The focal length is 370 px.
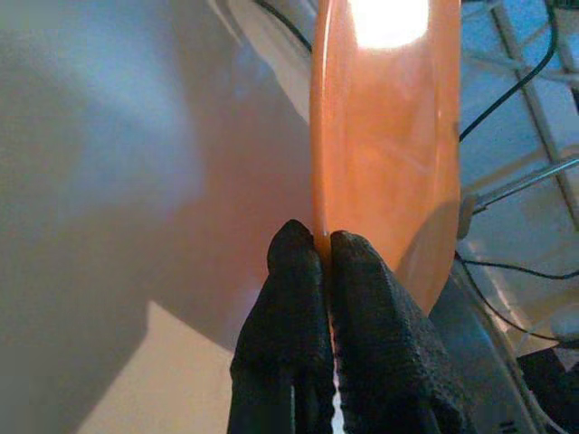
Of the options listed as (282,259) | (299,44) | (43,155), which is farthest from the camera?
(299,44)

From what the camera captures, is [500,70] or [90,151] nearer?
[90,151]

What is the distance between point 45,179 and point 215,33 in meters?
0.182

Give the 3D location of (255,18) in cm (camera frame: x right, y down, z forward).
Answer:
(-3.2, -17.7, 31.8)

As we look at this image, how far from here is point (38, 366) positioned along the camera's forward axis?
0.077m

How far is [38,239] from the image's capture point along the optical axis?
0.088 meters

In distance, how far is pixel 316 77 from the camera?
0.082 metres

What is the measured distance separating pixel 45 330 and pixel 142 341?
24 mm

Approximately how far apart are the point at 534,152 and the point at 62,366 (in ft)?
1.854

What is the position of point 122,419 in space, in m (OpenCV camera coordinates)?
(-0.040, 0.047, 0.085)

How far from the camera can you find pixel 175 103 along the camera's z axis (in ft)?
0.534

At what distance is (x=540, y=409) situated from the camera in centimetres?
52.0

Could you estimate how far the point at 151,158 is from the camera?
0.132 metres

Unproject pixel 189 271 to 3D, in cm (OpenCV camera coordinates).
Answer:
(-3.4, 1.7, 12.0)

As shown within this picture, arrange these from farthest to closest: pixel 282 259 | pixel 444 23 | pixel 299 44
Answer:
pixel 299 44 → pixel 444 23 → pixel 282 259

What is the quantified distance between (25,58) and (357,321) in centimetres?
12.2

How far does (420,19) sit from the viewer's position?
17.1cm

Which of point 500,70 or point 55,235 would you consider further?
point 500,70

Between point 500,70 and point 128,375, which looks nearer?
point 128,375

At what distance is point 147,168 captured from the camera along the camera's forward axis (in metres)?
0.128

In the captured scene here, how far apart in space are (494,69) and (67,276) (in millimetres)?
497

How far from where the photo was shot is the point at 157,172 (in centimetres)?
13.1

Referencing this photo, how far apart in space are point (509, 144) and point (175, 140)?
1.587 feet
